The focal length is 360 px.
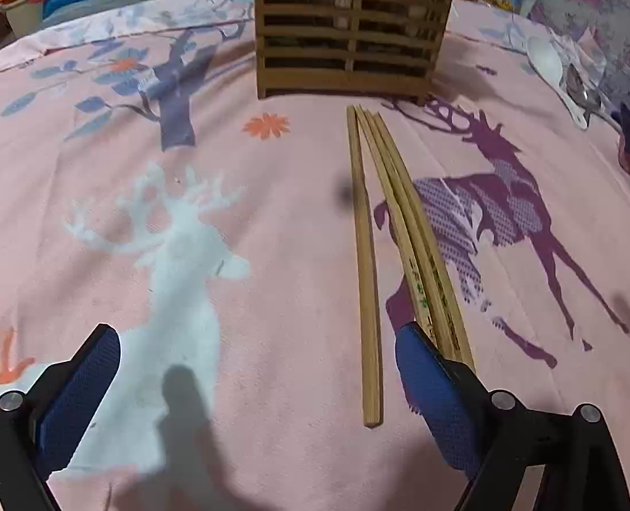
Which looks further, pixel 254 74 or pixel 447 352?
pixel 254 74

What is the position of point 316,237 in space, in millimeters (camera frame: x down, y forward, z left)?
(-9, 178, -1)

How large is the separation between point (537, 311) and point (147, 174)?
0.777 feet

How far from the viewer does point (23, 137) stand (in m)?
0.19

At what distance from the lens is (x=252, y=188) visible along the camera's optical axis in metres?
0.19

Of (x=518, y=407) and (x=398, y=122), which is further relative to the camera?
(x=398, y=122)

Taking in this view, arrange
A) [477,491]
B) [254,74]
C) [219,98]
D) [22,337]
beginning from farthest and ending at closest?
[254,74]
[219,98]
[22,337]
[477,491]

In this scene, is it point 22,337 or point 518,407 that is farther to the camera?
point 22,337

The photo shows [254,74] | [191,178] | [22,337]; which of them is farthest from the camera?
[254,74]

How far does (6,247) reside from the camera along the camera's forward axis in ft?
0.47

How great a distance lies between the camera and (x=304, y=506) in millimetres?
109

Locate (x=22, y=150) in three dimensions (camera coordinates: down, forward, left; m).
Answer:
(-0.075, 0.185, 0.211)

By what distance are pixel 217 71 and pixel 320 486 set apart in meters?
0.29

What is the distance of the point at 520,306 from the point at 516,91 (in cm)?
27.0

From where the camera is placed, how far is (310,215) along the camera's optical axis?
185 mm

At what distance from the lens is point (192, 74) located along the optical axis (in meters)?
0.25

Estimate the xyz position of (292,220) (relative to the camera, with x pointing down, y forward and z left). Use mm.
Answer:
(-18, 181, 11)

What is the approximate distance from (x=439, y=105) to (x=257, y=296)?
0.23m

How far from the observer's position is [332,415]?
0.13 metres

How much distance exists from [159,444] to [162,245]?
94mm

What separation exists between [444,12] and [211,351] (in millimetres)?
269

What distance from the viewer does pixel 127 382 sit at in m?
0.12

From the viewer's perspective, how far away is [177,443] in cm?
11.5
